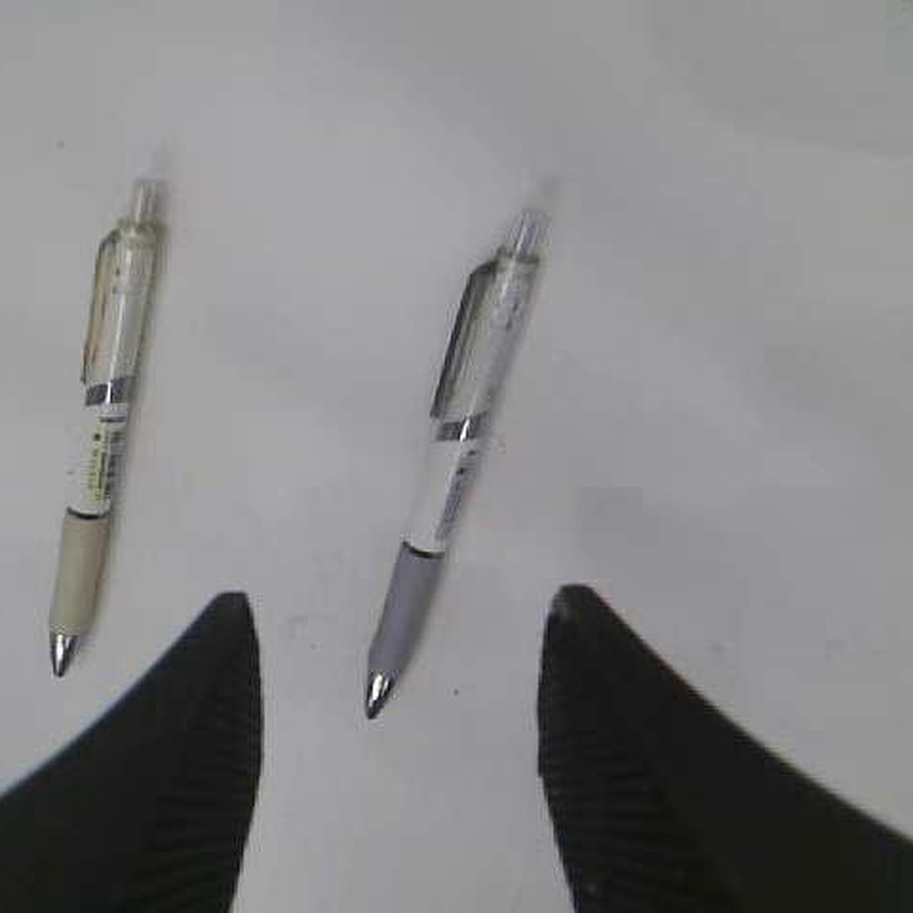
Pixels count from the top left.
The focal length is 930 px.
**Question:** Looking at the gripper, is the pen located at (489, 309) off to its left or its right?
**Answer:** right

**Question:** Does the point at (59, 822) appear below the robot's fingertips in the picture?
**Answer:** yes

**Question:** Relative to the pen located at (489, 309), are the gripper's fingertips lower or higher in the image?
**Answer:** lower

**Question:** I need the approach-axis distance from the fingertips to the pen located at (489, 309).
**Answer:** 4.9in

